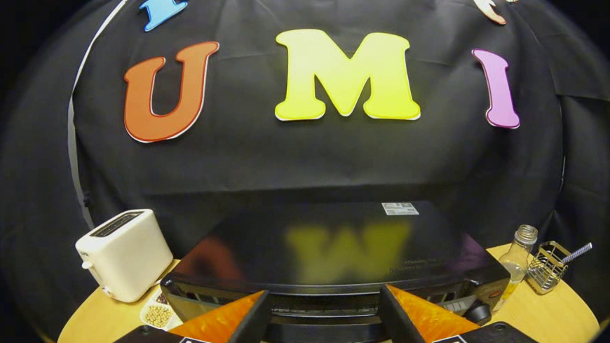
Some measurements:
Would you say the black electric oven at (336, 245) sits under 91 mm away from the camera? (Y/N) N
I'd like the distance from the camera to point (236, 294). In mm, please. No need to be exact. around 135 mm
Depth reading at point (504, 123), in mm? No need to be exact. around 424 mm
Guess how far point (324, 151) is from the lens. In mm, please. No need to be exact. around 464 mm
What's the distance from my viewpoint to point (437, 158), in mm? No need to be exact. around 455 mm
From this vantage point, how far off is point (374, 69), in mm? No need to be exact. around 453 mm
